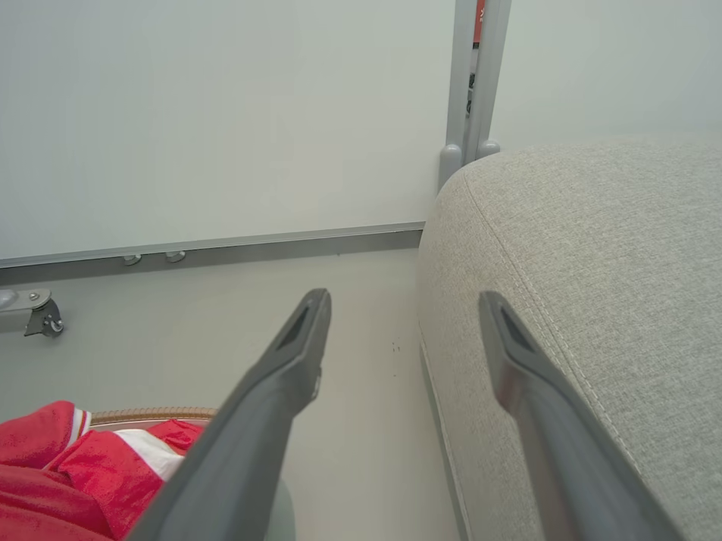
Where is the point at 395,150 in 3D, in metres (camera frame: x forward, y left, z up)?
(0.696, -0.065, 0.219)

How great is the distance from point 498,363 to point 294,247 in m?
0.849

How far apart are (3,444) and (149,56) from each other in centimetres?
54.9

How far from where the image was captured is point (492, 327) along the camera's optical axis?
9.2 cm

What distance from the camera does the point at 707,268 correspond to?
8.32 inches

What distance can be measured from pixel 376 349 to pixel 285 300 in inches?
8.89

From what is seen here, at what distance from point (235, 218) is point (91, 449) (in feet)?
1.755

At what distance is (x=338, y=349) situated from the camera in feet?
2.161

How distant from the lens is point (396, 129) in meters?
0.672

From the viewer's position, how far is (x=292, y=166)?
0.710 metres

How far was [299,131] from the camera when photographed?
2.200 ft

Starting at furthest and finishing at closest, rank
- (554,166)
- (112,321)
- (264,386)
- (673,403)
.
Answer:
(112,321) → (554,166) → (673,403) → (264,386)

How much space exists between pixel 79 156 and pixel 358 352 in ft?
1.939

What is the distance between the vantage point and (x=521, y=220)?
0.989ft

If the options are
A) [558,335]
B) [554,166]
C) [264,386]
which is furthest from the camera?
[554,166]

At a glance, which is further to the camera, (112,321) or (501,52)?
(112,321)

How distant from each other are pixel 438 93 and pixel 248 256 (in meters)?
0.536

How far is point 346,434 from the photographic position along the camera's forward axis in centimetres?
53.6

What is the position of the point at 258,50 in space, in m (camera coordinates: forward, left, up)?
(0.595, 0.153, 0.332)

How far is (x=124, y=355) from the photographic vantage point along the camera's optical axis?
69.4 centimetres

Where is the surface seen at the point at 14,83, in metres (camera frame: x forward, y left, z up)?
(0.608, 0.536, 0.289)

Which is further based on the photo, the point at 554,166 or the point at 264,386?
the point at 554,166

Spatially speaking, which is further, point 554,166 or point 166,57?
point 166,57
